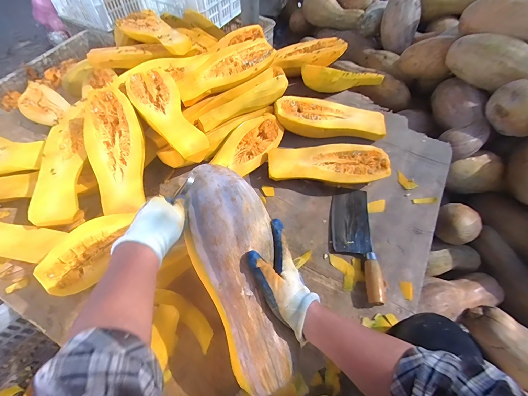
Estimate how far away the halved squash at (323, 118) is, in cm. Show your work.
Opposite edges: (275, 114), (385, 125)
Actual span ≈ 30.2 cm
Span in the image = √((385 - 275)² + (125 - 114)²) = 111 px
Focal length ≈ 270 px
Depth = focal length × actual span / span in the image = 270 × 30.2 / 111 = 73.5 cm
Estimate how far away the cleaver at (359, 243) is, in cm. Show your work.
Opposite edges: (348, 192), (371, 304)
Actual span ≈ 24.7 cm
Span in the image = √((371 - 348)² + (304 - 192)²) = 114 px
Depth = focal length × actual span / span in the image = 270 × 24.7 / 114 = 58.5 cm
